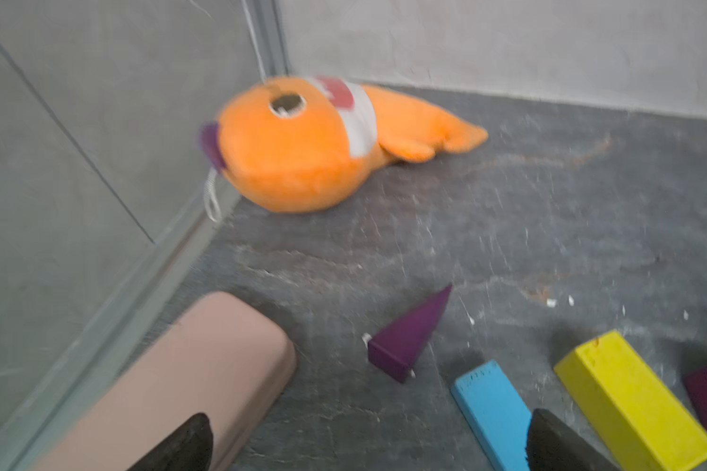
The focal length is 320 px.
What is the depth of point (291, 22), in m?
0.42
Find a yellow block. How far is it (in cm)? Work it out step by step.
Position in the image: (659, 443)
Edge pixels: (602, 439), (663, 384)
Size in the image = sqrt((663 - 602)**2 + (439 - 384)**2) = 82 px
Physical size ~ 4.0 cm
Depth = focal length * physical size / size in the image = 320 * 4.0 / 82 = 15.6 cm
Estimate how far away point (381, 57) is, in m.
0.42
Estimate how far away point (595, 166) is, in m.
0.30
